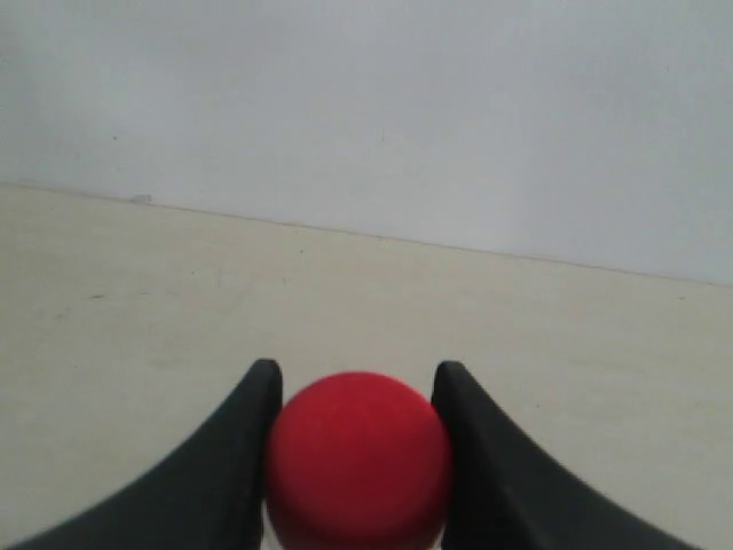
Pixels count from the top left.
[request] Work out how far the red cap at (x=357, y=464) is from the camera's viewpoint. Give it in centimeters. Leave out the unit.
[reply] 9
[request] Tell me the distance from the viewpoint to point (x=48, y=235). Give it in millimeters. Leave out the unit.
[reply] 481
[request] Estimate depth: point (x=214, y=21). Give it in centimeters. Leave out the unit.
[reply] 39
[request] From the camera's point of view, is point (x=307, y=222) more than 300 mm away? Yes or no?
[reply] Yes
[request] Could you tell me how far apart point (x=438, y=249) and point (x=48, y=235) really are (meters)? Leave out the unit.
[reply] 0.33
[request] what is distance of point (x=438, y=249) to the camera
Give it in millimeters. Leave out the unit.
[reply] 506
